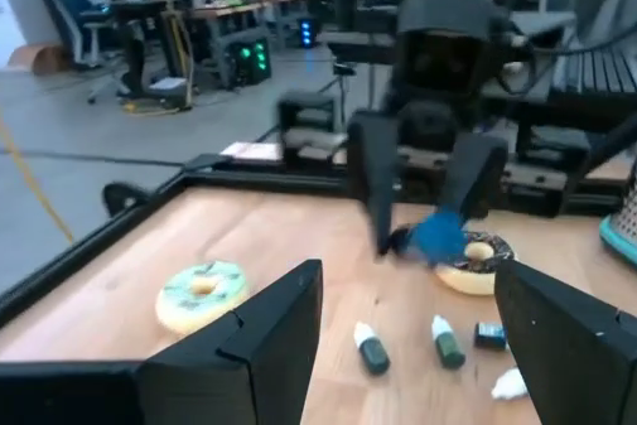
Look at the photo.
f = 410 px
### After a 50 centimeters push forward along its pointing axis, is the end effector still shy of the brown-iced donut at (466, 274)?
Nope

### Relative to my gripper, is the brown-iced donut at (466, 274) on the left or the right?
right

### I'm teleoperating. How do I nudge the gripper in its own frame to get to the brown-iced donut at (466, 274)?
Right by 7.8 centimeters / down by 13.8 centimeters / forward by 23.9 centimeters

